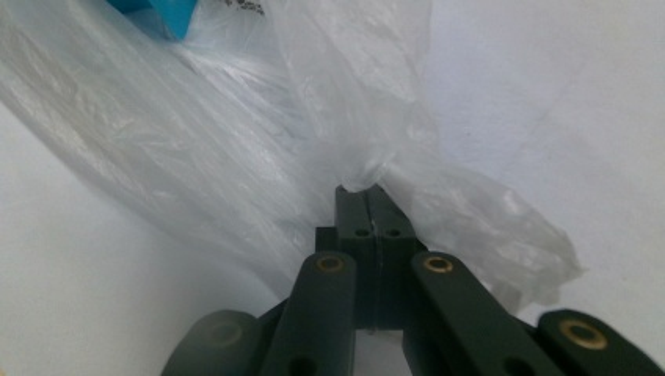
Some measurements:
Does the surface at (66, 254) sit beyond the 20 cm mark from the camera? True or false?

False

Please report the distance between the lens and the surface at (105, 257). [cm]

Approximately 11.0 cm

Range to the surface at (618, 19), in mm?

Approximately 164 mm

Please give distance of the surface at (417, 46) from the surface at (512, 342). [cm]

Approximately 12.2 cm

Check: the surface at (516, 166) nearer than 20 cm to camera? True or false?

True

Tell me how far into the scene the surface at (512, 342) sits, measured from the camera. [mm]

Approximately 50 mm

